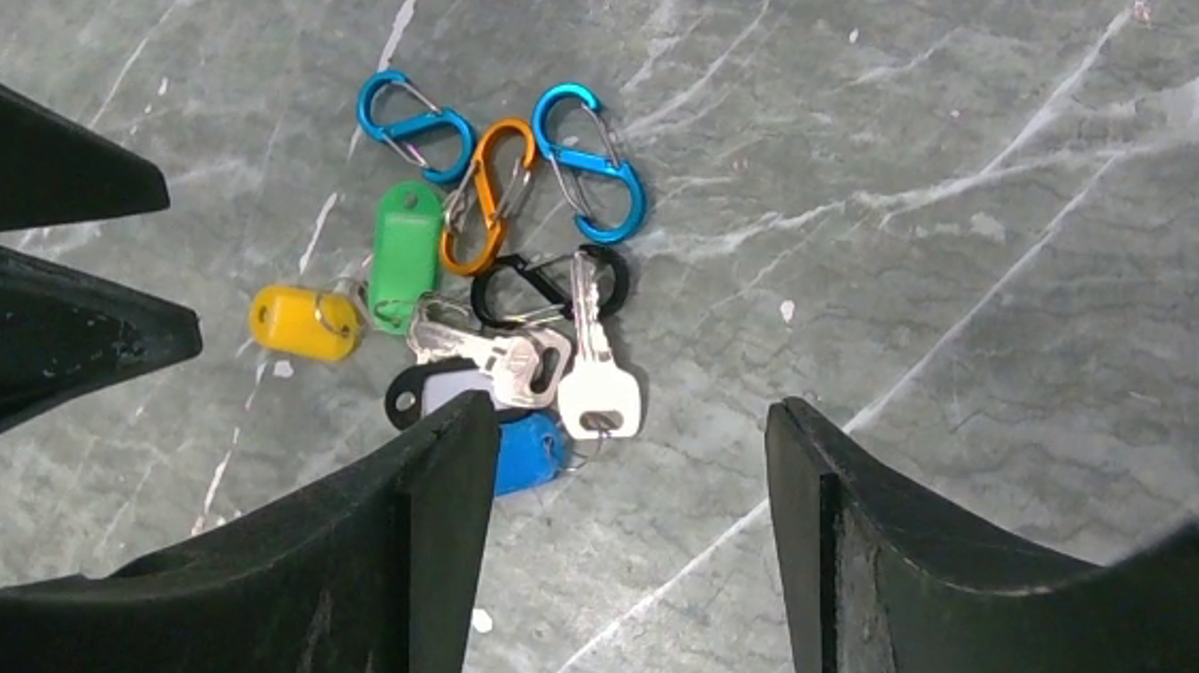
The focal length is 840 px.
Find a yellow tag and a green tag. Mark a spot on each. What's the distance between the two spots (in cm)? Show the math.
Yellow tag: at (299, 322), depth ≈ 28.3 cm
Green tag: at (407, 228), depth ≈ 26.7 cm
Offset across the image ≈ 5.2 cm
Depth offset = 28.3 - 26.7 = 1.6 cm
Distance = √(offset across the image² + depth offset²) = √(5.2² + 1.6²) = 5.4 cm
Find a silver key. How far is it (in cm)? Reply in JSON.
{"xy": [597, 397], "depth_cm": 23.9}
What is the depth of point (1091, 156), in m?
0.199
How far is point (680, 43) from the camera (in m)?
0.242
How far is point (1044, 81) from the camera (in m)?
0.205
